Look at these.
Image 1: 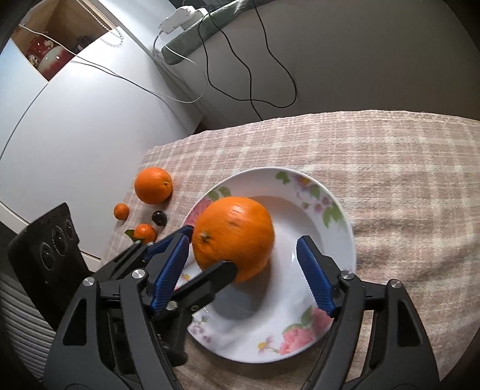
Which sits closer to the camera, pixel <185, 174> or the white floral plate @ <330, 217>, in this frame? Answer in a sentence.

The nearer one is the white floral plate @ <330, 217>.

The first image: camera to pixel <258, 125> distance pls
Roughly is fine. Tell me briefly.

28 cm or so.

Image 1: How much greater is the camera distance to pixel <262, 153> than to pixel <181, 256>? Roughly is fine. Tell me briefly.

Close to 14 cm.

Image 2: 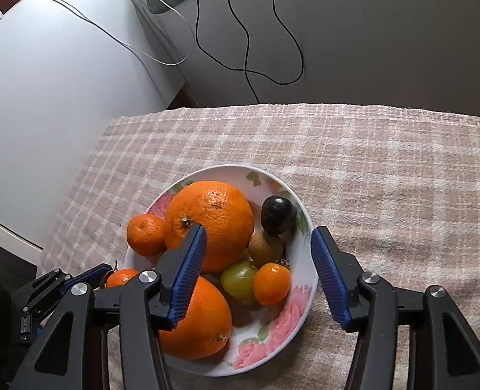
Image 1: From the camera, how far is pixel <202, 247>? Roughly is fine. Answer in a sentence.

Its depth is about 12 cm.

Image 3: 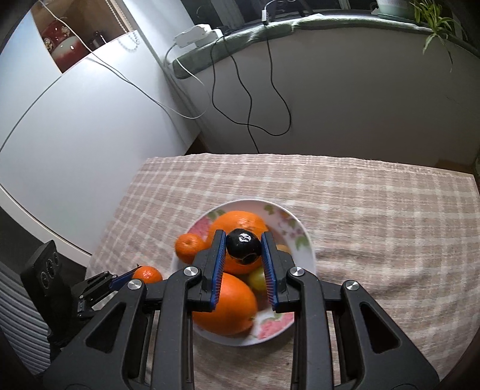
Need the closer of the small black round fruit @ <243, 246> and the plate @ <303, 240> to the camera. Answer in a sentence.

The small black round fruit is nearer the lens.

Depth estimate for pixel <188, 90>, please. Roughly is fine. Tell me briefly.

Depth: 58 cm.

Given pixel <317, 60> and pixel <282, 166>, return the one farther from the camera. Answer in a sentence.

Pixel <317, 60> is more distant.

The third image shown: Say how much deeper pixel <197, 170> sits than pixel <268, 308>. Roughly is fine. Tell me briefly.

Roughly 20 cm.

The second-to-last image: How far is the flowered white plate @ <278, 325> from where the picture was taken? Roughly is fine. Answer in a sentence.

The flowered white plate @ <278, 325> sits about 14 cm away.

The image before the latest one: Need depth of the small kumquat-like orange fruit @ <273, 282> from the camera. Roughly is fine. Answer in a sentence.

Its depth is about 14 cm.

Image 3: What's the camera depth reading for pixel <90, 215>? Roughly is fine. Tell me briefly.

38 cm from the camera.

